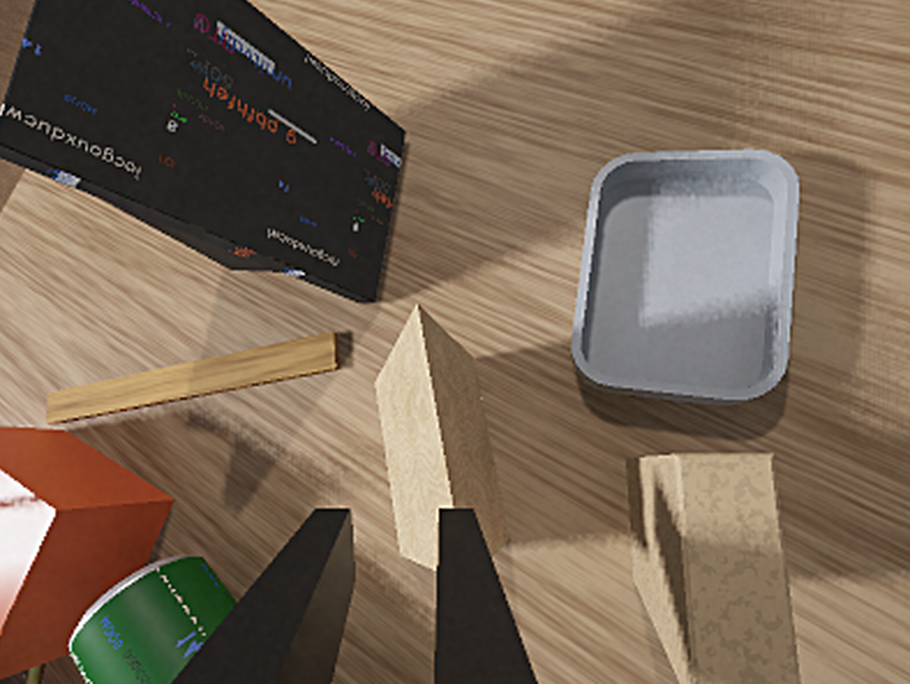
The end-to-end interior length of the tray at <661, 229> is 9 centimetres.
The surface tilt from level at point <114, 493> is 89°.
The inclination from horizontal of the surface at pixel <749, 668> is 0°.
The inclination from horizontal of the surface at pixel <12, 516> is 0°.
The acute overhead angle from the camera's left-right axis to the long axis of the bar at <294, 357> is 7°.
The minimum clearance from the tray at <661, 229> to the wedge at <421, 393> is 4 centimetres.
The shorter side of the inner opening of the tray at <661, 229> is 6 centimetres.
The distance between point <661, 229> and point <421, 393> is 12 centimetres.
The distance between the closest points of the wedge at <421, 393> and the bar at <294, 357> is 2 centimetres.
